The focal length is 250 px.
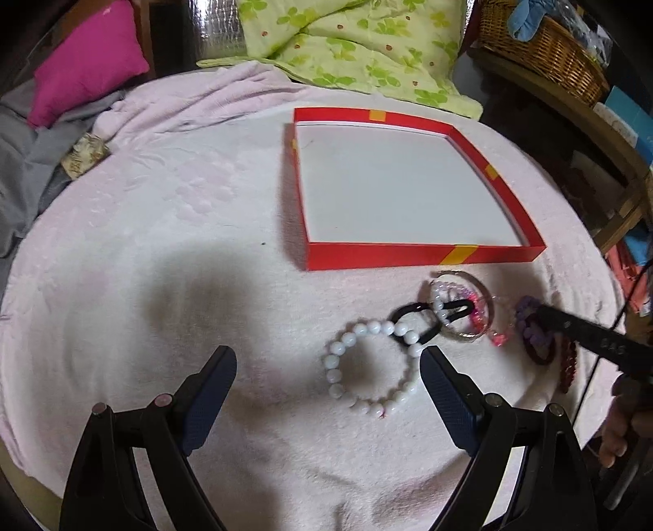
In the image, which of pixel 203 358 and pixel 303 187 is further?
pixel 303 187

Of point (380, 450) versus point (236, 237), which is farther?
point (236, 237)

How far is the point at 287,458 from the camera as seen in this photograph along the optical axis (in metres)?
0.122

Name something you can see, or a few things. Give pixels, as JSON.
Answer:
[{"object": "white bead bracelet", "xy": [373, 367]}]

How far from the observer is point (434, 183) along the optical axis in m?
0.260

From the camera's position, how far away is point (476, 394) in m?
0.070

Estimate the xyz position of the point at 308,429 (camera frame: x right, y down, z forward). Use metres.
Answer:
(-0.011, 0.091, 0.133)

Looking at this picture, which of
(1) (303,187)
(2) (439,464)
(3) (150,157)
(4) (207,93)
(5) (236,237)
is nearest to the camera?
(2) (439,464)

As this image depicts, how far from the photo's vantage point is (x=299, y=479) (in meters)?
0.115

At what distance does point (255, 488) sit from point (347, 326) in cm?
12.7

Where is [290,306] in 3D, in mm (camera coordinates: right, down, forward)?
(-25, 18, 175)

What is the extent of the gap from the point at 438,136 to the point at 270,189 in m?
0.307

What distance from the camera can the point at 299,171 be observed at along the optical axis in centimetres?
25.0

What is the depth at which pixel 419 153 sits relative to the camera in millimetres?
296

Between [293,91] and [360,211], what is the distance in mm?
406

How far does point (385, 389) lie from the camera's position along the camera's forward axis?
15.0cm

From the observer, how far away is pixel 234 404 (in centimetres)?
13.6

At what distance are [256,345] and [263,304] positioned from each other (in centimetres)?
3.1
